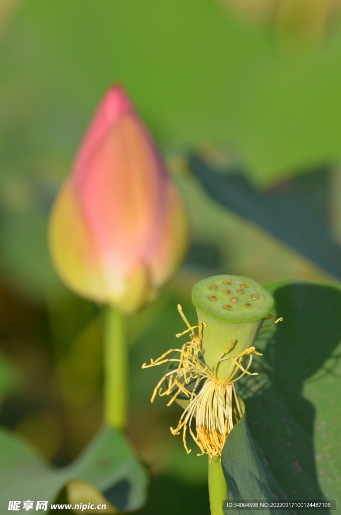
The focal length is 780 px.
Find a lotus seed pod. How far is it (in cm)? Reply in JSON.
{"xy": [230, 316], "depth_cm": 24.9}
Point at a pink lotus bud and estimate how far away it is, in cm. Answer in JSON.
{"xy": [116, 213], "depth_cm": 38.0}
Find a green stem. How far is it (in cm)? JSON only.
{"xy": [115, 370], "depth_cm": 42.6}
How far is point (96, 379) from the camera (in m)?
0.56
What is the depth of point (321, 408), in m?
0.33
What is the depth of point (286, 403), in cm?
32.5
